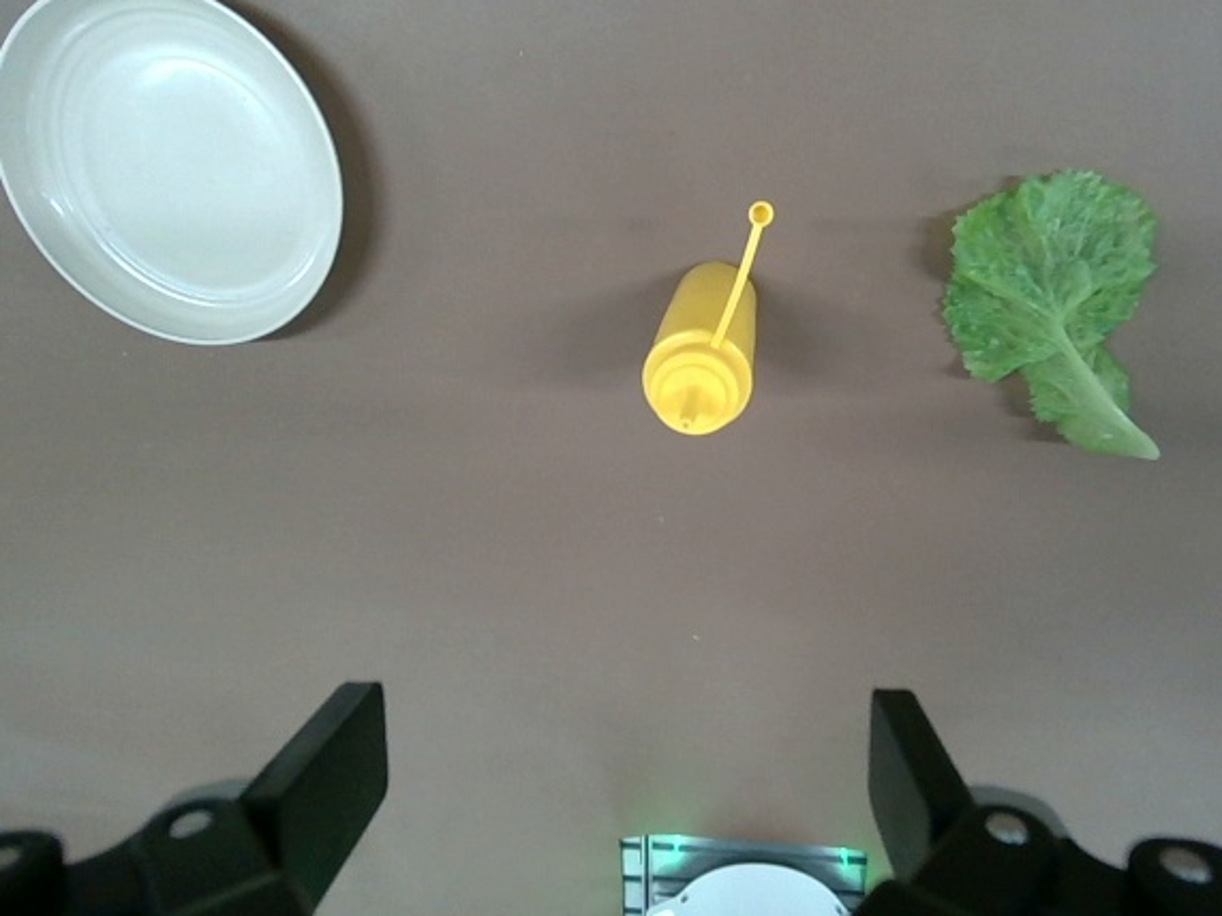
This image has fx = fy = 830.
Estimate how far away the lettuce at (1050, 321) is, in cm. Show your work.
True size ≈ 13.8 cm
Edge pixels: (1048, 176), (1052, 422)
Size in pixels = √((1052 - 1048)² + (422 - 176)²) = 246 px
Distance = focal length · true size / size in pixels = 830 · 13.8 / 246 = 46.6 cm
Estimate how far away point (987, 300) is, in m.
0.463
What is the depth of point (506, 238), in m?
0.481
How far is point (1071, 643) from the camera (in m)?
0.559
